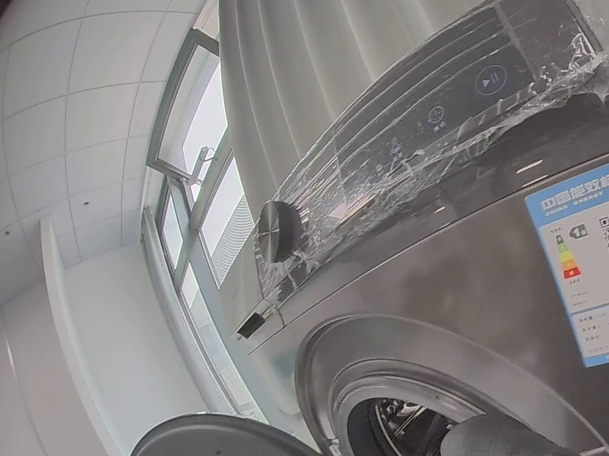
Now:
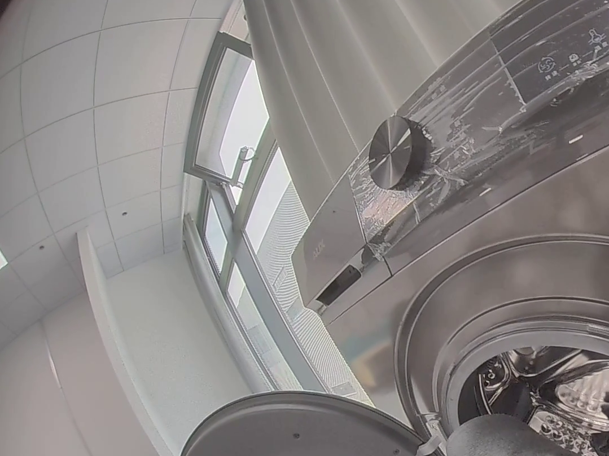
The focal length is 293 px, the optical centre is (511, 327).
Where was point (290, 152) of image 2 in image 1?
[243, 162]
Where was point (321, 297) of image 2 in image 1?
[240, 331]
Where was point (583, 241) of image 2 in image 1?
[406, 322]
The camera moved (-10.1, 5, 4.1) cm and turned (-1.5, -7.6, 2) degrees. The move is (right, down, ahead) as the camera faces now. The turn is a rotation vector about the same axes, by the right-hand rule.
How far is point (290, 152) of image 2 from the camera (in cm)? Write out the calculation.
In image 1: (243, 162)
Lens distortion: too large to triangulate
Depth ≈ 93.8 cm
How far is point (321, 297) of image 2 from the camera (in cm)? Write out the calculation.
In image 1: (240, 331)
Lens distortion: too large to triangulate
Depth ≈ 34.9 cm
